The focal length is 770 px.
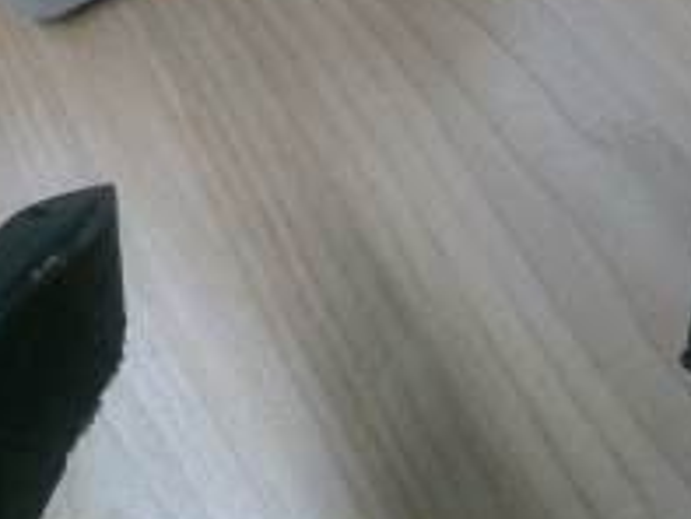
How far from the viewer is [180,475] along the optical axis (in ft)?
0.526

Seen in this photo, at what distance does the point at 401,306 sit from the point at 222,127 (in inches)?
2.46

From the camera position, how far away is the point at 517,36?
7.08 inches

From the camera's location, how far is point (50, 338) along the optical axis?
7.9cm

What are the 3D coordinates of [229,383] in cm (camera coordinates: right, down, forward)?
(-2.5, 2.6, 16.5)

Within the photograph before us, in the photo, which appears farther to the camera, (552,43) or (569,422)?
(552,43)

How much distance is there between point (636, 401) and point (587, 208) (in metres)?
0.041

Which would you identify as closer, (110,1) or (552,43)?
(552,43)

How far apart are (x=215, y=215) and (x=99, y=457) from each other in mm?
58

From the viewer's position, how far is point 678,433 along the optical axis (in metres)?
0.149

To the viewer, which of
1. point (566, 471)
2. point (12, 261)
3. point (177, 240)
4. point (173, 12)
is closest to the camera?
point (12, 261)

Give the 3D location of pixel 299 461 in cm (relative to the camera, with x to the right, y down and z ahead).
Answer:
(-0.9, 4.0, 15.8)

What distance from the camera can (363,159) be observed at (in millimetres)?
176

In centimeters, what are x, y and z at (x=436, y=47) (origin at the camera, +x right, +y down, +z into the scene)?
(2.2, -5.2, 18.2)

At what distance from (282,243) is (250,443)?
0.044 metres

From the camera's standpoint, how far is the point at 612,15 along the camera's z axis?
17.8 cm

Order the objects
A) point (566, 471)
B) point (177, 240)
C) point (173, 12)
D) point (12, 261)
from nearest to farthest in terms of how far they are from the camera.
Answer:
point (12, 261) → point (566, 471) → point (177, 240) → point (173, 12)

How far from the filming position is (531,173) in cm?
16.9

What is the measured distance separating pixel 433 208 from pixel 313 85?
4.3 centimetres

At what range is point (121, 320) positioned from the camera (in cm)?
10.0

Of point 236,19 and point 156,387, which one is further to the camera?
point 236,19

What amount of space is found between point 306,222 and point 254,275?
1.7cm

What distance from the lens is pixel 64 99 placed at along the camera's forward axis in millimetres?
193
